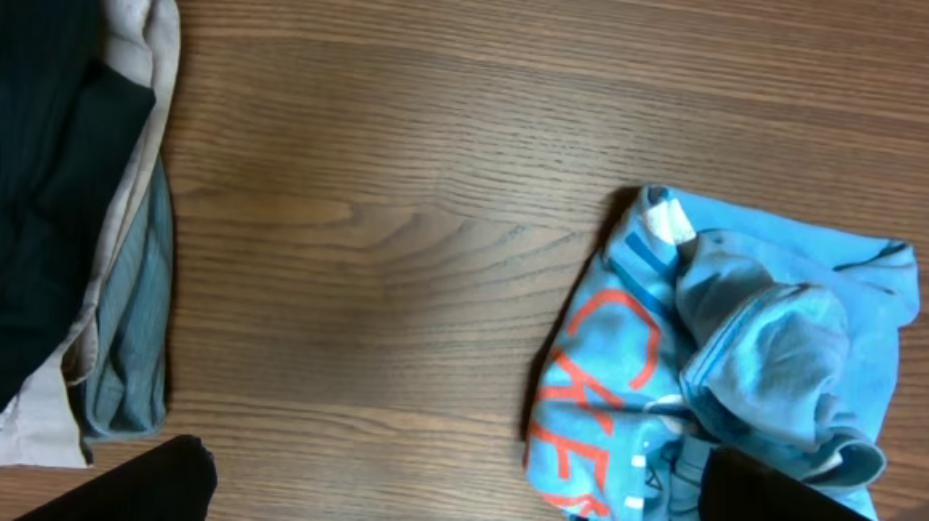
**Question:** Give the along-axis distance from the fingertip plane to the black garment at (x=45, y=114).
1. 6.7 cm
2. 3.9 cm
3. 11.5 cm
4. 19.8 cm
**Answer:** 3.

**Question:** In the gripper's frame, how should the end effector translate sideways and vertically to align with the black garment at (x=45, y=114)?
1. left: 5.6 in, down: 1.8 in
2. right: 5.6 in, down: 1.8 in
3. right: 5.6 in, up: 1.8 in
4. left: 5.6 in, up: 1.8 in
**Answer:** 4.

